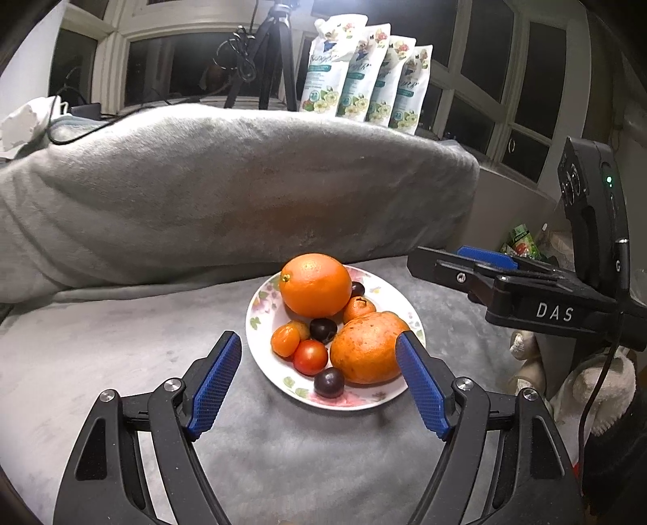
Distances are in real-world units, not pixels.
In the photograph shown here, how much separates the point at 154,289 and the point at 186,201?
126 mm

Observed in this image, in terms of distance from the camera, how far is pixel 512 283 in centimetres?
7.6

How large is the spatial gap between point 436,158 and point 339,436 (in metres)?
0.369

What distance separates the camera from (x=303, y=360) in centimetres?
20.2

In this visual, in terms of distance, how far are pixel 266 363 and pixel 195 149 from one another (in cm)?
19.6

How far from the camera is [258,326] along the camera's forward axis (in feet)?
0.729

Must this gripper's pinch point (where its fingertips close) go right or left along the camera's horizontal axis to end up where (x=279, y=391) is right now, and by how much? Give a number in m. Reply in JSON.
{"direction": "left", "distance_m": 0.035}

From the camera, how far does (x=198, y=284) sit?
281 millimetres

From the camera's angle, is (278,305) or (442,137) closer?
(278,305)

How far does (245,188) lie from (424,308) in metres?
0.267

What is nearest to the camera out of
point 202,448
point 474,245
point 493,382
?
point 202,448

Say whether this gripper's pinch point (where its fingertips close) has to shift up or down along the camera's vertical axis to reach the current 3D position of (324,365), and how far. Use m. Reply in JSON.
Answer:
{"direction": "down", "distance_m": 0.051}

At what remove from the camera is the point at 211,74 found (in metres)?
0.667

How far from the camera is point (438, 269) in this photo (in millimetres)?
126

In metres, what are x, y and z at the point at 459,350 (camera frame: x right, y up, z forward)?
(0.173, -0.102, 0.259)

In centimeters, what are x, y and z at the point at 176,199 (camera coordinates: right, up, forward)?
(-13.2, 6.4, 19.8)

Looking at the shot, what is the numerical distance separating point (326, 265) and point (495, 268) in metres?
0.156

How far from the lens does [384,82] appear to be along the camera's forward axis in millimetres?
378

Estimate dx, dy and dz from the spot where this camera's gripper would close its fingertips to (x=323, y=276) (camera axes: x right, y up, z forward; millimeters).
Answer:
(5, 27, 95)

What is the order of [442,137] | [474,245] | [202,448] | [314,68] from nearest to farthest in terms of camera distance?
1. [202,448]
2. [314,68]
3. [474,245]
4. [442,137]

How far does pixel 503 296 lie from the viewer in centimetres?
7.8

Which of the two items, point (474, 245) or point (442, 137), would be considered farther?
point (442, 137)

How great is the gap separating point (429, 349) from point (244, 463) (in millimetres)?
228

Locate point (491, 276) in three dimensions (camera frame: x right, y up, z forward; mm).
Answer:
(82, -4, 98)

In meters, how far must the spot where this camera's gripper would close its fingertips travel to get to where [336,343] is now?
0.073

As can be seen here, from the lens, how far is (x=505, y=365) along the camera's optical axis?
0.787ft

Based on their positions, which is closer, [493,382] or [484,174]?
[493,382]
